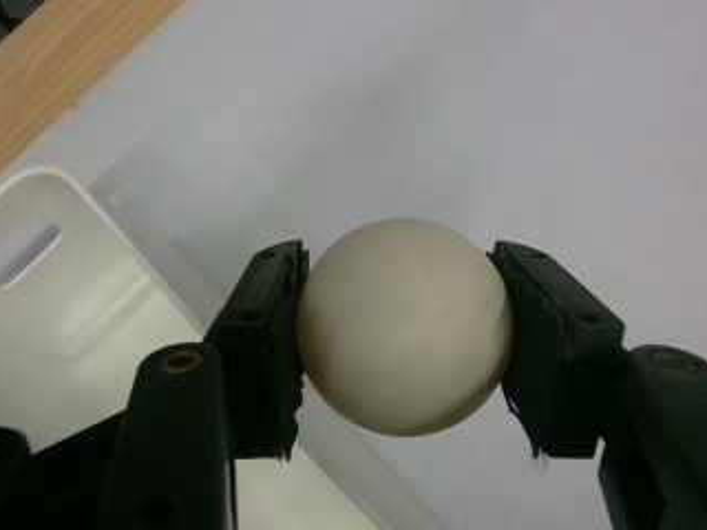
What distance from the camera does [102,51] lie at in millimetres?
327

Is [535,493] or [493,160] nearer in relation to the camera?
[535,493]

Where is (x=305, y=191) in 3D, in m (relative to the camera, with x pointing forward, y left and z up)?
(0.274, 0.027, 0.042)

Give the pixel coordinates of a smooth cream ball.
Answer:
(403, 325)

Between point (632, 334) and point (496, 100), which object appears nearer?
point (632, 334)

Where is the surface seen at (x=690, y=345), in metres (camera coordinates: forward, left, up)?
(0.241, -0.171, -0.041)

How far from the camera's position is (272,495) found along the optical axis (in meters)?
0.247

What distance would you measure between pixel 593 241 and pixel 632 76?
0.099 meters

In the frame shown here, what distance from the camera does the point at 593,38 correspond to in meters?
0.273

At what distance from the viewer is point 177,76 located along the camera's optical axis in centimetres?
29.5

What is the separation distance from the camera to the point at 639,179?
257 mm

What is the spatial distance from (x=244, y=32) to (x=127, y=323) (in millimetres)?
189

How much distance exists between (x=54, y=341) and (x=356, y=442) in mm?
174

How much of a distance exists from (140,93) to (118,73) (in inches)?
0.84

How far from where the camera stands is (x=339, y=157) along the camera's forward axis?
0.275 metres

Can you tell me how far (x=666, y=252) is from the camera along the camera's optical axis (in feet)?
0.818

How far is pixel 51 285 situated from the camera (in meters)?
0.243

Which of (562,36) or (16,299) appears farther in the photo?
(562,36)
